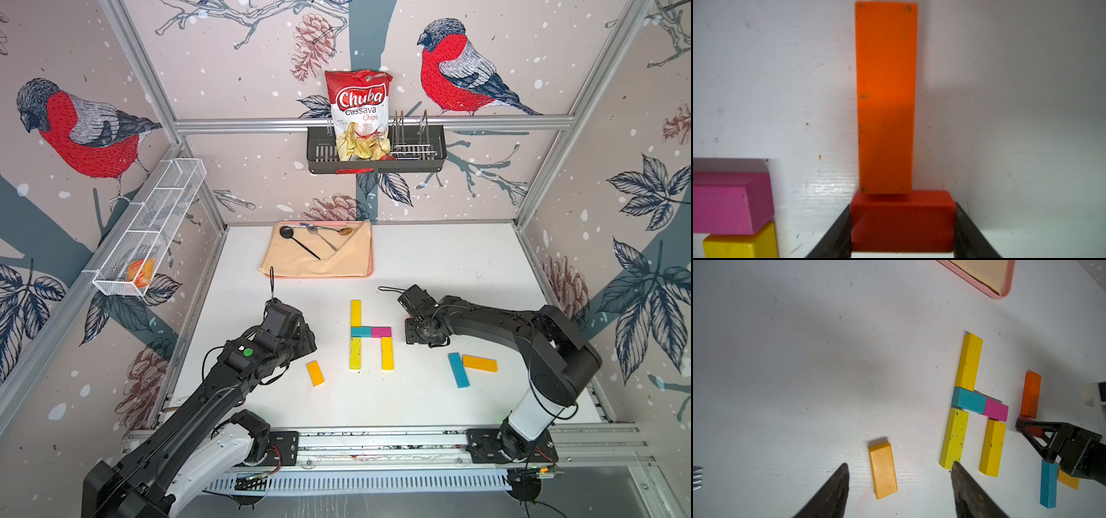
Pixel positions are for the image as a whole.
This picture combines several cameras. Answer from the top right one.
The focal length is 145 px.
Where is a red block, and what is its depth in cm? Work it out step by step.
Position in the image: (902, 230)
Edge pixels: (851, 221), (954, 221)
Size in pixels = 954 - 851 = 103 px
Physical size ≈ 5.3 cm
Depth = focal length · physical size / size in pixels = 145 · 5.3 / 103 = 7.5 cm
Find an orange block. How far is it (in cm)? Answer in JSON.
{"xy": [886, 98], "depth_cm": 6.6}
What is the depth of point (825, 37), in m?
0.07
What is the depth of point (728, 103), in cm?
7.5
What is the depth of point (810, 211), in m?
0.09
